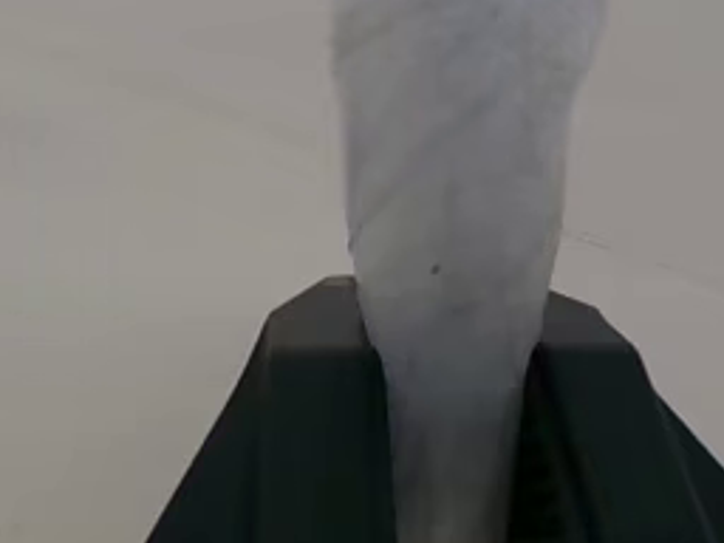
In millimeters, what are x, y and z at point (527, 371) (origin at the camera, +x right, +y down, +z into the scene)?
(11, 6, 75)

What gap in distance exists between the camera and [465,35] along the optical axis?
65mm

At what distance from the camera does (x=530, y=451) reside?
0.072 metres

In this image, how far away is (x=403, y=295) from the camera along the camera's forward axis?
7.2 cm

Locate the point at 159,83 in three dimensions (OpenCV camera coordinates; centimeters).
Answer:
(-5.4, -5.0, 29.3)

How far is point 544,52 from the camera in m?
0.068

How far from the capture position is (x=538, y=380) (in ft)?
0.238

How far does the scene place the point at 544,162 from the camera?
0.228 feet

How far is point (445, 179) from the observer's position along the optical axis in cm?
6.9

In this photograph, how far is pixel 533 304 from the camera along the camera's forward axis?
74 millimetres

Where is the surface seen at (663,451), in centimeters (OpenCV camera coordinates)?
(1.8, 1.1, 6.9)

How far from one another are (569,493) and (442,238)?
0.67 inches

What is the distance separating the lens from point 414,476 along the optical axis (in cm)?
7.7

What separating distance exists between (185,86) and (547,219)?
235 millimetres
